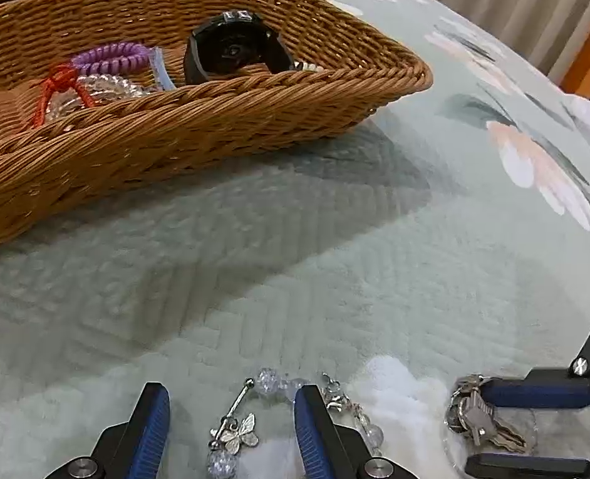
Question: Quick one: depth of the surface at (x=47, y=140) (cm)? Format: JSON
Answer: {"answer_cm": 9.3}

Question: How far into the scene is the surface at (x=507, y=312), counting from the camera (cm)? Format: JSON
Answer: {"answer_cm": 19.5}

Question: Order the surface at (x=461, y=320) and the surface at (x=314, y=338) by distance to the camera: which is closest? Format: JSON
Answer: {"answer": "surface at (x=314, y=338)"}

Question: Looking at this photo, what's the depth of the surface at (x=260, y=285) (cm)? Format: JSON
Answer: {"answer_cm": 15.6}

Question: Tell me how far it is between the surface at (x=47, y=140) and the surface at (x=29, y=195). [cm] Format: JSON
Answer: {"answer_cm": 3.2}

